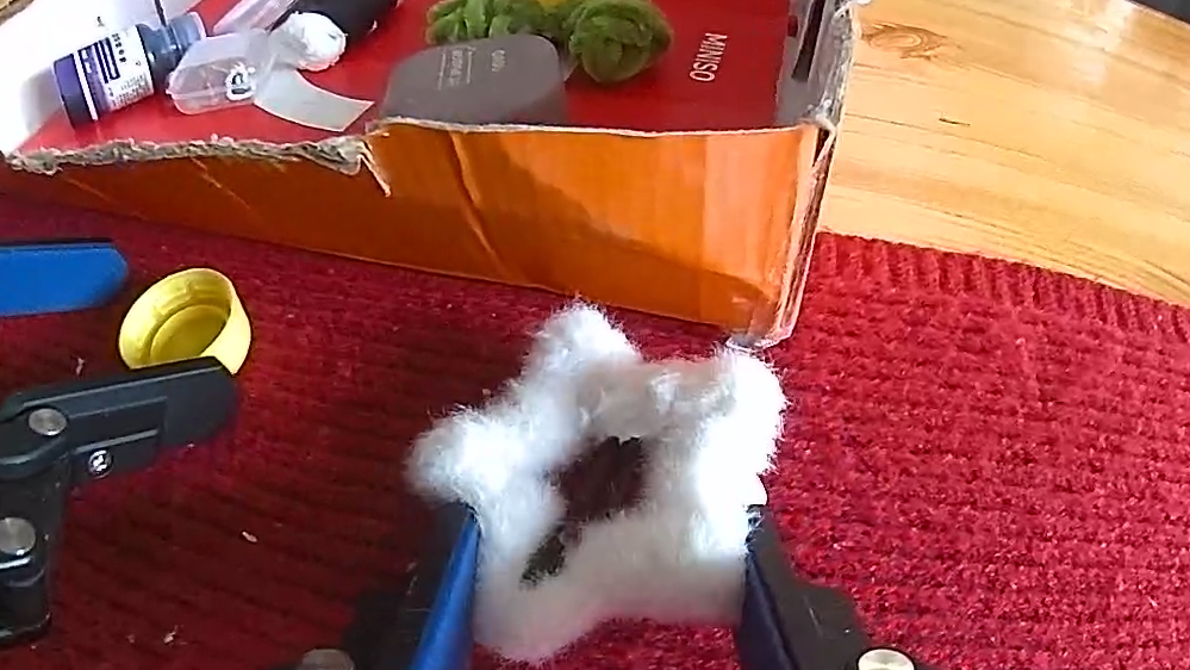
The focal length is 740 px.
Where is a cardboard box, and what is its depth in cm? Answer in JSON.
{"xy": [695, 225], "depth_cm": 12.6}
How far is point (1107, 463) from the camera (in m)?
0.134
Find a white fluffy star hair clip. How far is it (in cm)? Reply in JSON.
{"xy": [661, 559], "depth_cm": 10.5}
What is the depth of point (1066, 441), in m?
0.138
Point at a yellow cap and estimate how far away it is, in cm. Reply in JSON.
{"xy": [191, 312], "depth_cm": 14.8}
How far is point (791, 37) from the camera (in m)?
0.234
